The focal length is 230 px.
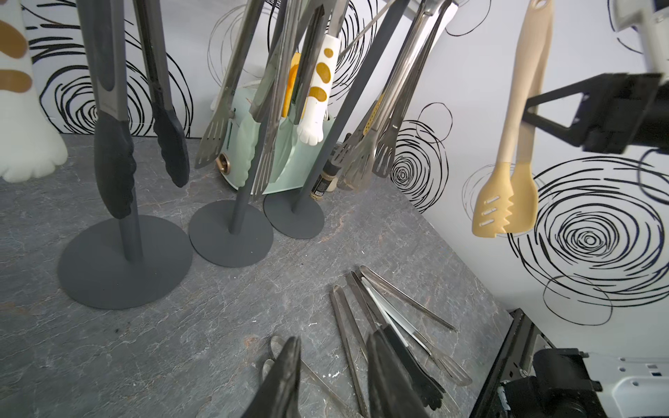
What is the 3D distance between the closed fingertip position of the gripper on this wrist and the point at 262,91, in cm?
21.1

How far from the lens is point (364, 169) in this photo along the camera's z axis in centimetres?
33.6

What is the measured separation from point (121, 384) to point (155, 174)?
0.31 metres

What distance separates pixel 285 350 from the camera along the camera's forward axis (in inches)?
3.21

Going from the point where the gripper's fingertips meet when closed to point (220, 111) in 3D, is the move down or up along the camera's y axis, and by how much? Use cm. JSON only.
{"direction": "up", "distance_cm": 14.1}

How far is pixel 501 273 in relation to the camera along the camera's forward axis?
688 millimetres

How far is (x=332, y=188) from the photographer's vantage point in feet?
2.06

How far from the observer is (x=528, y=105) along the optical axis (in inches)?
11.39

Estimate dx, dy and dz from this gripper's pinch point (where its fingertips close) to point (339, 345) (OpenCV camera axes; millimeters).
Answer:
(12, 151, 281)

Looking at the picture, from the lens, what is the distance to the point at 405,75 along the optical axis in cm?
29.0

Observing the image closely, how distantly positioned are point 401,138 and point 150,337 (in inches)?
33.16

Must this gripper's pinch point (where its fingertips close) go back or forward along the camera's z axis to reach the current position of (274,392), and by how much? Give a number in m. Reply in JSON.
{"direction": "back", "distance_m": 0.031}

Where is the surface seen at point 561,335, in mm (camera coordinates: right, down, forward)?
(602, 304, 612)

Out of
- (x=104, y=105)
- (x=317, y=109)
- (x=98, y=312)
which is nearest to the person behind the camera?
(x=104, y=105)

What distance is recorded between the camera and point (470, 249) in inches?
29.07

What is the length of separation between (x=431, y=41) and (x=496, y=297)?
27.95 inches

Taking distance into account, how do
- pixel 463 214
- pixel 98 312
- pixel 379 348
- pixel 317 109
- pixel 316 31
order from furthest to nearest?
pixel 463 214 > pixel 98 312 > pixel 317 109 > pixel 316 31 > pixel 379 348

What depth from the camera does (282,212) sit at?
19.77 inches

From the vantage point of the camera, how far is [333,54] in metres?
0.22

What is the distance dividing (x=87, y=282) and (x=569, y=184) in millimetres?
920

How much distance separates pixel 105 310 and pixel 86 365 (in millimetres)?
54

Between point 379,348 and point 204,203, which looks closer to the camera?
point 379,348

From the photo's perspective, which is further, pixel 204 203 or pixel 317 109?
pixel 204 203

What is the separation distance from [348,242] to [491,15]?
2.233 ft

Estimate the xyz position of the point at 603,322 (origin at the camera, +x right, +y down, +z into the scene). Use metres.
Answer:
(0.646, 0.246, 0.554)

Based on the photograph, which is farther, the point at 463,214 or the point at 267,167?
the point at 463,214

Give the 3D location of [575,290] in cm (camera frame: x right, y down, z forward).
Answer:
(60.6, 18.4, 58.1)
